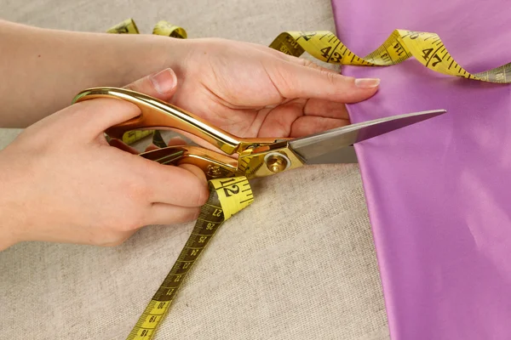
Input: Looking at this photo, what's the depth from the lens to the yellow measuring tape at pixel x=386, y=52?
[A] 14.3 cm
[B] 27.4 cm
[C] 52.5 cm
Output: C
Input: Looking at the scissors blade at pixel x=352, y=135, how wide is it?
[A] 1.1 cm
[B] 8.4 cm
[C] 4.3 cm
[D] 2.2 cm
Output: D
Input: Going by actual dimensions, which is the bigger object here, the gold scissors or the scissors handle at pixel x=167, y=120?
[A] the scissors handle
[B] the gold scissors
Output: B
